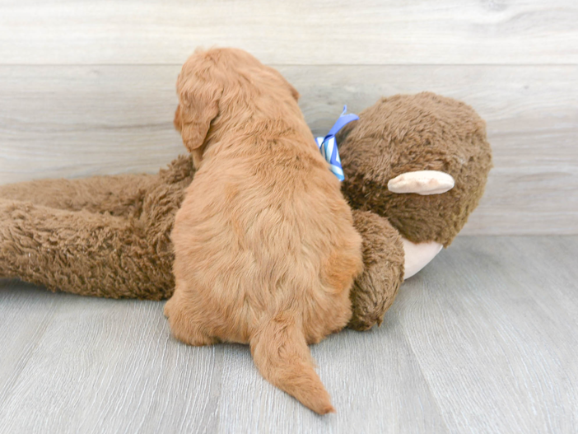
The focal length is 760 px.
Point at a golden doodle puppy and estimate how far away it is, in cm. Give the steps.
Pixel: (258, 224)
Endpoints: (226, 49), (305, 404)
Span in the image = √((305 - 226)² + (404 - 49)²) = 364 px
True span ≈ 32.0 cm
Distance from the camera = focal length × true span / span in the image = 760 × 32.0 / 364 = 66.8 cm
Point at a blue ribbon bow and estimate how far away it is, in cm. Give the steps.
Pixel: (333, 144)
Endpoints: (329, 170), (343, 105)
Span in the image = √((343 - 329)² + (170 - 105)²) = 66 px
True span ≈ 6.6 cm
Distance from the camera = focal length × true span / span in the image = 760 × 6.6 / 66 = 76.0 cm
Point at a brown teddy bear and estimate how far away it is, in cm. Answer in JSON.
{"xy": [136, 217], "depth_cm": 78.1}
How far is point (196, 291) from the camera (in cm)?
66.2
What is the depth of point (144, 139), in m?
0.884
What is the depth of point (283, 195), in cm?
66.0
